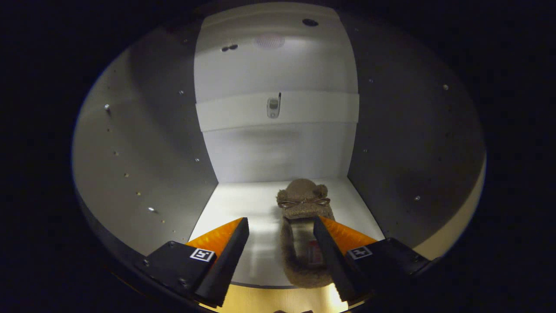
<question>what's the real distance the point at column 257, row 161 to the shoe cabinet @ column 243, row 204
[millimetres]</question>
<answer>around 112 mm</answer>
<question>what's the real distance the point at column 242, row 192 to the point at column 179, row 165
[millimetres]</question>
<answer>around 158 mm</answer>
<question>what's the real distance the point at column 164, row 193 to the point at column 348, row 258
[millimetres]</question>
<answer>around 231 mm</answer>
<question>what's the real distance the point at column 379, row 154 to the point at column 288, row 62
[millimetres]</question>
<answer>around 251 mm</answer>
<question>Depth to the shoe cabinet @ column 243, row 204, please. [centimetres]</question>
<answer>around 27.0 cm</answer>
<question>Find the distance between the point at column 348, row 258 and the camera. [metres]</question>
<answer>around 0.057 m</answer>
